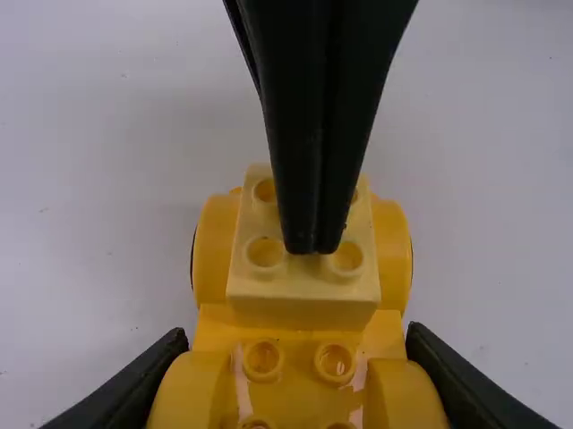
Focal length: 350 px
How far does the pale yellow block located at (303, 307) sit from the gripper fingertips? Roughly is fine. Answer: About 2 cm straight-line.
